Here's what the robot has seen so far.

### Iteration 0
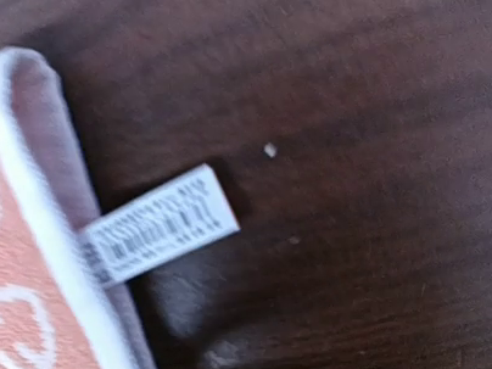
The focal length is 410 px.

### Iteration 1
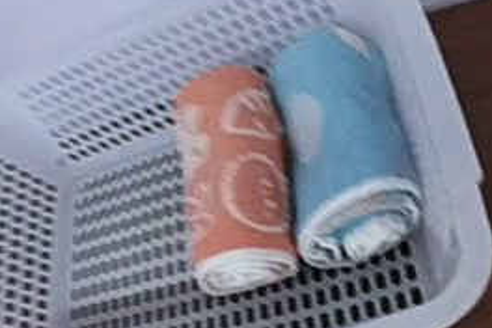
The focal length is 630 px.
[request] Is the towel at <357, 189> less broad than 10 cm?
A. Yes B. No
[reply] A
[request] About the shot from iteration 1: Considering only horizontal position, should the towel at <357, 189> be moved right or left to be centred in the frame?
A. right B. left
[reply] B
